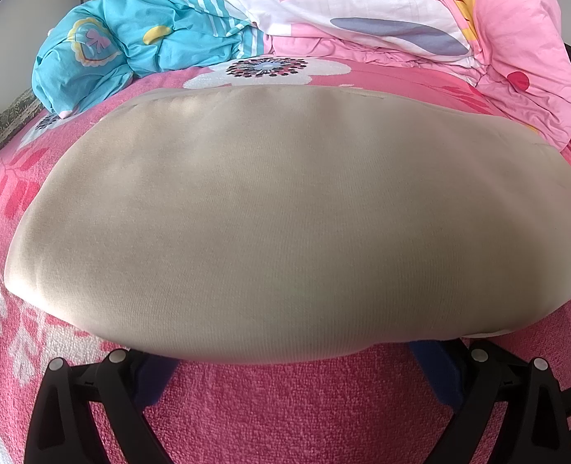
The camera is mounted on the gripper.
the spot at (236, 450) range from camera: 0.085 metres.
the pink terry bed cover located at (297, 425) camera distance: 0.094 metres.
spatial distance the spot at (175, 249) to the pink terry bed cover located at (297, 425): 0.096 metres.
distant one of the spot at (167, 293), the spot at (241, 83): The spot at (241, 83).
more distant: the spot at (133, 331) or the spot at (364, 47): The spot at (364, 47).
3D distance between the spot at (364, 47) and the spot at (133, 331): 0.596 metres.
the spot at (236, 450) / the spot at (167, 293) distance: 0.087 metres.
